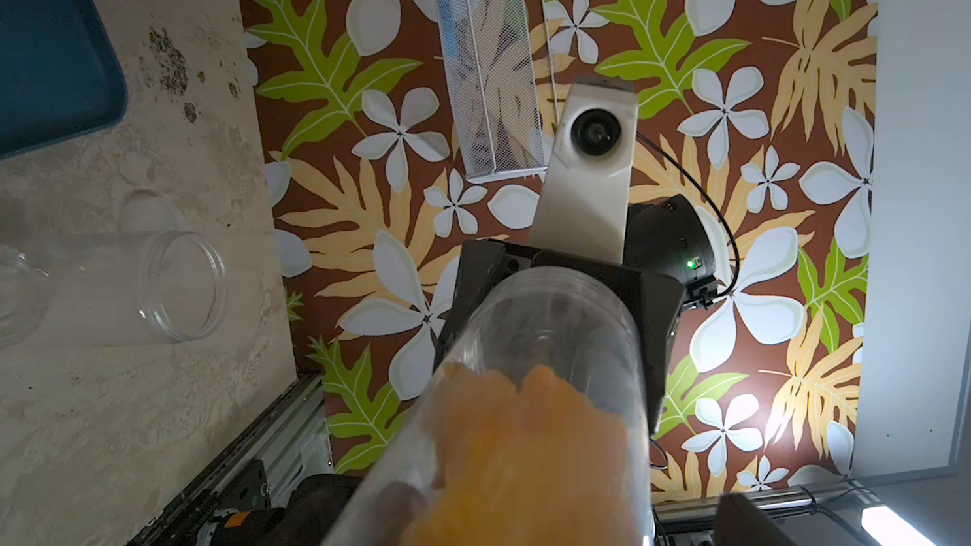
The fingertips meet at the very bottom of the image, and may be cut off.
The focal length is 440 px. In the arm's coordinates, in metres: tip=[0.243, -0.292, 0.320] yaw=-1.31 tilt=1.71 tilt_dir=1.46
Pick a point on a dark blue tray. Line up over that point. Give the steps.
Dark blue tray: pixel (19, 66)
Spot straight below the gripper: left of the picture
Offset right in the picture ≈ -0.301 m, after correcting for the viewing angle (in raw pixels, the point is right of the landing spot)
Offset up in the picture ≈ 0.019 m
Picture right, in the arm's axes = (cos(yaw), sin(yaw)) = (cos(-1.31), sin(-1.31)) = (0.258, -0.966)
Picture up, in the arm's axes = (-sin(yaw), cos(yaw)) = (0.966, 0.258)
Move = offset right × picture right + offset up × picture up = -0.301 × (0.258, -0.966) + 0.019 × (0.966, 0.258) = (-0.059, 0.296) m
New position = tip + move = (0.243, -0.292) + (-0.059, 0.296) = (0.184, 0.004) m
Length of the move = √((-0.059)² + 0.296²) = 0.302 m
Lined up already (within 0.02 m)? 0.302 ≥ 0.02, so no
